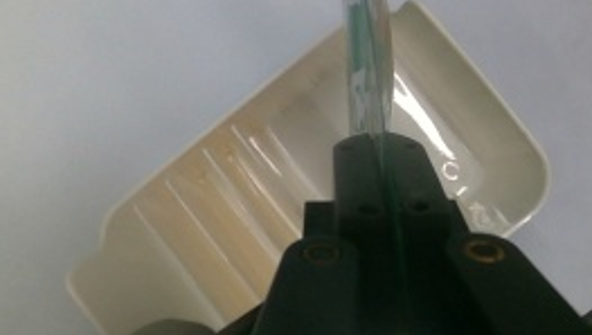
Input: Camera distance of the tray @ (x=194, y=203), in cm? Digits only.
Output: 32.8
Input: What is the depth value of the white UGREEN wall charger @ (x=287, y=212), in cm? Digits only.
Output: not visible
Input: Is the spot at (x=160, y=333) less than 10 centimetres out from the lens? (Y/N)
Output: Y
